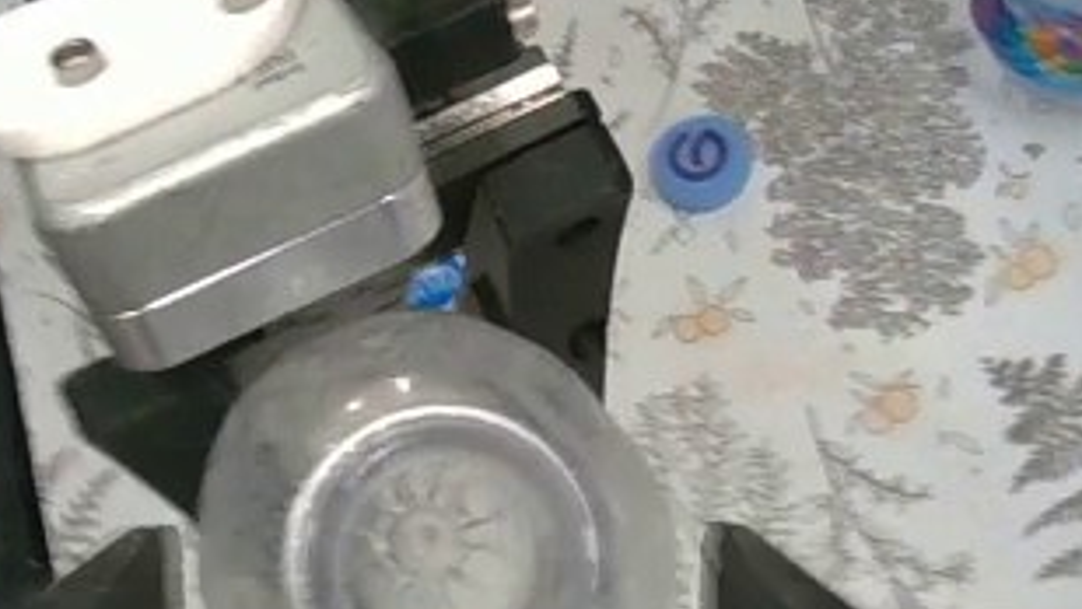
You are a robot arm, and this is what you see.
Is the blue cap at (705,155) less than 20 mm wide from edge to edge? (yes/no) No.
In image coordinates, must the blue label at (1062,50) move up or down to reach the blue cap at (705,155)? Down.
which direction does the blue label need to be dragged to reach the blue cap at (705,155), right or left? Left.
